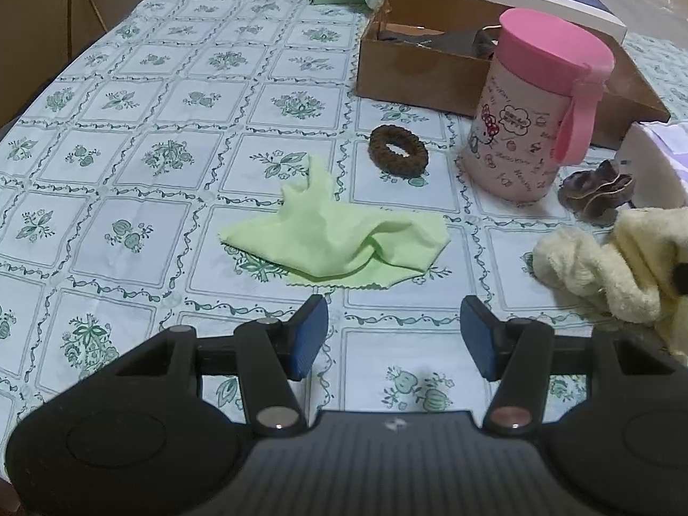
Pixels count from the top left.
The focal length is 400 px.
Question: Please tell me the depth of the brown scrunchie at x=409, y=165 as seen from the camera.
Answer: 312 millimeters

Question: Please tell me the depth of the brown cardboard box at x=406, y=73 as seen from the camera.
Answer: 364 millimeters

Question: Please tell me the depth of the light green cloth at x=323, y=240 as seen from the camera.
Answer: 245 millimeters

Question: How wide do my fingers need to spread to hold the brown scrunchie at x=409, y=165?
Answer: 51 millimeters

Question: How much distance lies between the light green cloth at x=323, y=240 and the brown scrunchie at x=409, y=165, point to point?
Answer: 102 millimeters

